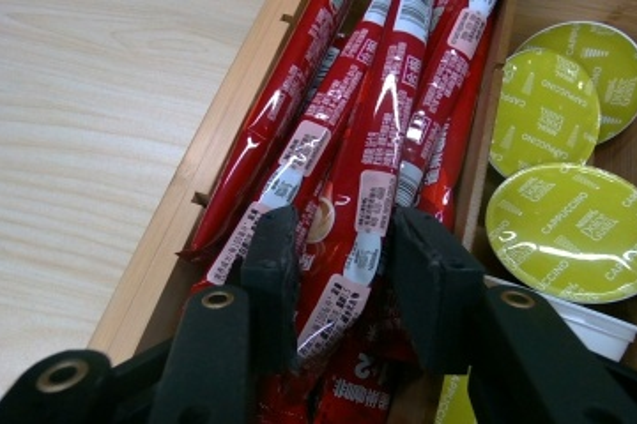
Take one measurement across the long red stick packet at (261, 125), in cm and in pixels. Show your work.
Physical size ~ 1.1 cm
Edge pixels: (247, 118), (282, 135)
Size in pixels = sqrt((282 - 247)**2 + (135 - 118)**2) = 39 px
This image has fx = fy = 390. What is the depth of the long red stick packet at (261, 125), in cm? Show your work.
Distance = focal length * physical size / size in pixels = 390 * 1.1 / 39 = 11.0 cm
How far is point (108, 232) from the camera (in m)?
0.184
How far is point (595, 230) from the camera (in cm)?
12.6
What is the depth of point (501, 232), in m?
0.135
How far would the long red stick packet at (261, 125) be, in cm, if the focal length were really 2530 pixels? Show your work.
Distance = focal length * physical size / size in pixels = 2530 * 1.1 / 39 = 71.4 cm
